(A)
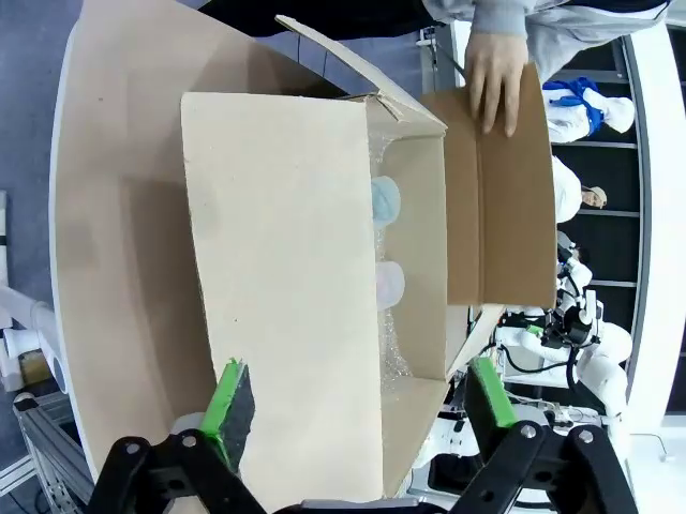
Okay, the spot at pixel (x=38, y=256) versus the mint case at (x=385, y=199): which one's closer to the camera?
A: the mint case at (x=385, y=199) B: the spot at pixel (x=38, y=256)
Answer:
A
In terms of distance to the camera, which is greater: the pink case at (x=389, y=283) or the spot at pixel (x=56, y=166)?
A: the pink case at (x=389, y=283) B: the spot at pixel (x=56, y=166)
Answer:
A
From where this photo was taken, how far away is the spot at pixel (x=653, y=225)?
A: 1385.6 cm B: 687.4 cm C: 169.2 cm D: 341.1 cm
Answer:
D
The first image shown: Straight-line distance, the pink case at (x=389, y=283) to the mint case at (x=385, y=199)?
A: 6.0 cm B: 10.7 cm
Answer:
B
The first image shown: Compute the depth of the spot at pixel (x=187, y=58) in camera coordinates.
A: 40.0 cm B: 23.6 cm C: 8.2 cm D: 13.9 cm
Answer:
B
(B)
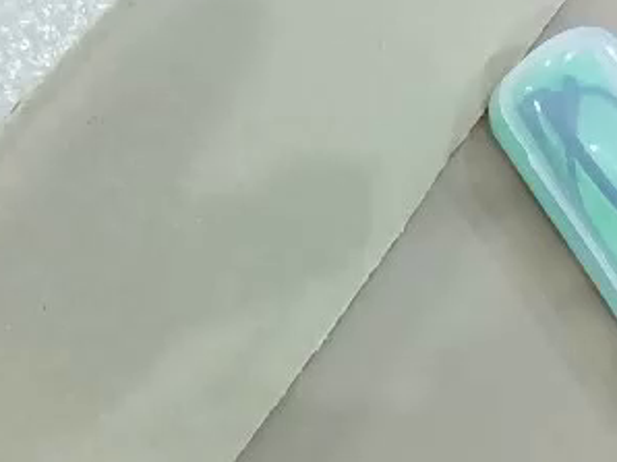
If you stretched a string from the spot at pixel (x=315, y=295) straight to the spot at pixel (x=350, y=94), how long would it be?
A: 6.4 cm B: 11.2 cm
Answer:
A
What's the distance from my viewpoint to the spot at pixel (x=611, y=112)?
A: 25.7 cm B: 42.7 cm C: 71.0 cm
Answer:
A
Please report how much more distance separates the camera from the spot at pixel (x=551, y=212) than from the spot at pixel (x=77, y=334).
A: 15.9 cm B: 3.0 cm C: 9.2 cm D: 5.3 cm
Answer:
C
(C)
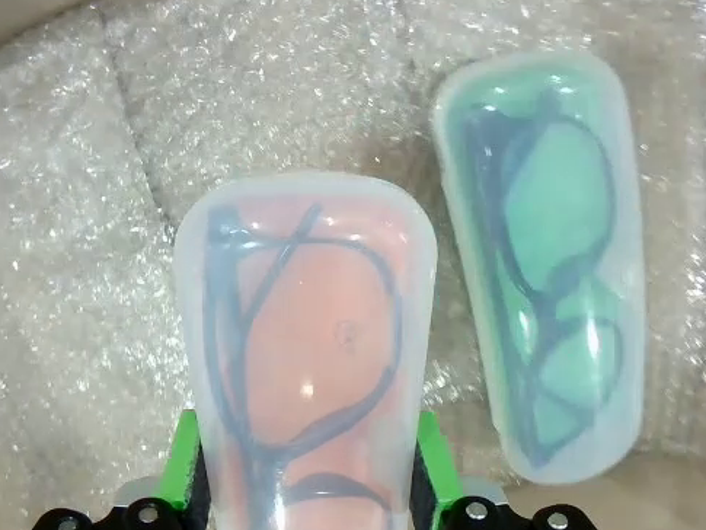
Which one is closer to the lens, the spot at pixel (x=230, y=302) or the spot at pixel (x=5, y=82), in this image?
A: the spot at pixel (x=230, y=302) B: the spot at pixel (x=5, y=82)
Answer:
A
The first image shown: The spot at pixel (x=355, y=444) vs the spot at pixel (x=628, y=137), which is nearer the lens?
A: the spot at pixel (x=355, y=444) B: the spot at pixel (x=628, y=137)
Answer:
A
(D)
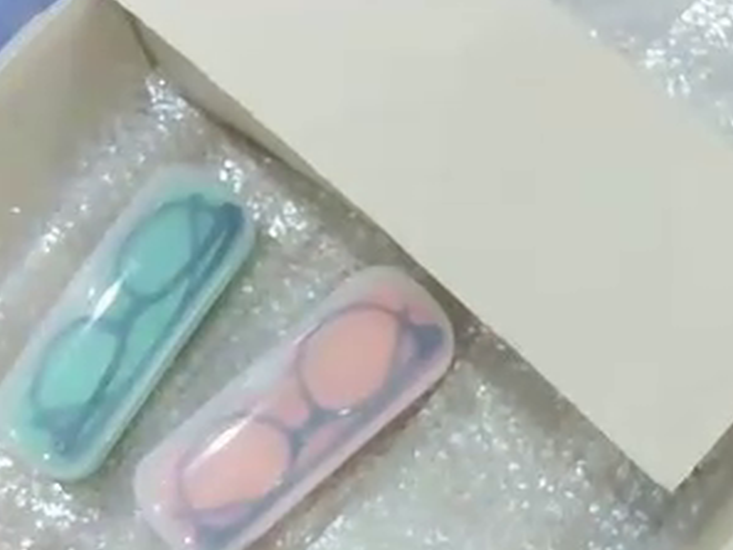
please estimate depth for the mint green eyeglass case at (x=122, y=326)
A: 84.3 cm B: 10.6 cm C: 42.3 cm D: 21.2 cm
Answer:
C
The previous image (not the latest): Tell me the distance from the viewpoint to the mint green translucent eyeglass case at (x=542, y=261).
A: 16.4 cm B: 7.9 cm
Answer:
A
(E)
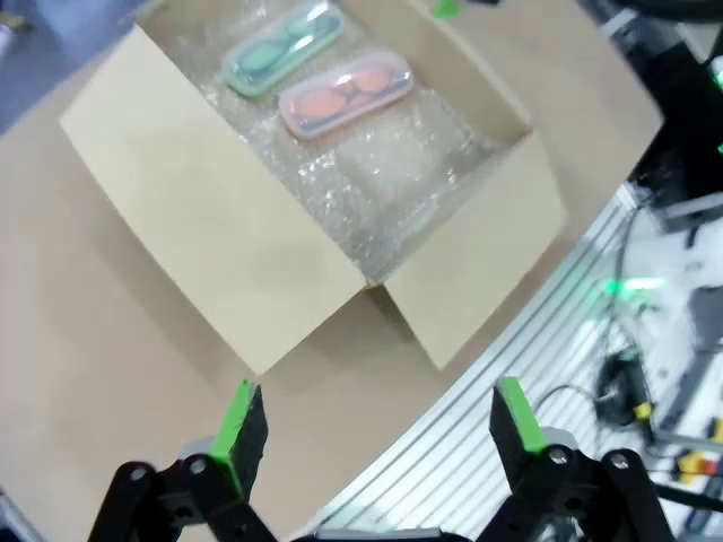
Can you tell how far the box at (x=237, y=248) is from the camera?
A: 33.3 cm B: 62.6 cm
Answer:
A
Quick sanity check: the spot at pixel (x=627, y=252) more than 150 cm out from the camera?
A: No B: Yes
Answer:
A
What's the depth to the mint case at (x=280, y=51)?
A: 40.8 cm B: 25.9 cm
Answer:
A
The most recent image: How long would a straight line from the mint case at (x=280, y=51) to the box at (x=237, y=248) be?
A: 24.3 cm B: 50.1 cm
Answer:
A
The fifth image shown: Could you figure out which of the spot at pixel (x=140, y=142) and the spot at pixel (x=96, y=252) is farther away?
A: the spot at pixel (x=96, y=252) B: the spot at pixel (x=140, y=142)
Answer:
A
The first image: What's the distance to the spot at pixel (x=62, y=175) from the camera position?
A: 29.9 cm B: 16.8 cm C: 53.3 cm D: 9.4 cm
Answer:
B
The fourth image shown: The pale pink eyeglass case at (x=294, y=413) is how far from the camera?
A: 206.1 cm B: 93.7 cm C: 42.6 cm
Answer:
C
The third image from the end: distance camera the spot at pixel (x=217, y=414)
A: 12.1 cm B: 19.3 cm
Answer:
A
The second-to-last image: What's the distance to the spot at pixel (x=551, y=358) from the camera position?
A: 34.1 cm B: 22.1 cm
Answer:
A
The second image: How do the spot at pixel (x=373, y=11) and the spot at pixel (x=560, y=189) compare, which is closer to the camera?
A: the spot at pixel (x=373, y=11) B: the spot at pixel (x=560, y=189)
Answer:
A
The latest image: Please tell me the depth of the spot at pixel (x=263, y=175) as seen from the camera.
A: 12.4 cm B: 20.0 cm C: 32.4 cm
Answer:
C
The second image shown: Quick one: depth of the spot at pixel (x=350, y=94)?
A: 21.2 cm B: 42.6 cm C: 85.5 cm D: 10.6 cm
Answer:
A
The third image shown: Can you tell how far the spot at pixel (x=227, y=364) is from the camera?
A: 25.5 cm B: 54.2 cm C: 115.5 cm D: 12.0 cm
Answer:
D
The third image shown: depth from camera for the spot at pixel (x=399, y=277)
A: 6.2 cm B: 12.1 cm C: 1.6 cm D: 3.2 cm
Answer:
B
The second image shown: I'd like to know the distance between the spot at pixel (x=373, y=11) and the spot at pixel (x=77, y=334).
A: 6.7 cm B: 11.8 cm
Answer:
B
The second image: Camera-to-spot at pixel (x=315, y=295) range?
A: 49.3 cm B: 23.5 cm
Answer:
B
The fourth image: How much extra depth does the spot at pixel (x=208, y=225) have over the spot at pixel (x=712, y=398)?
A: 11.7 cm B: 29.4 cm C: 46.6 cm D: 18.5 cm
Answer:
A
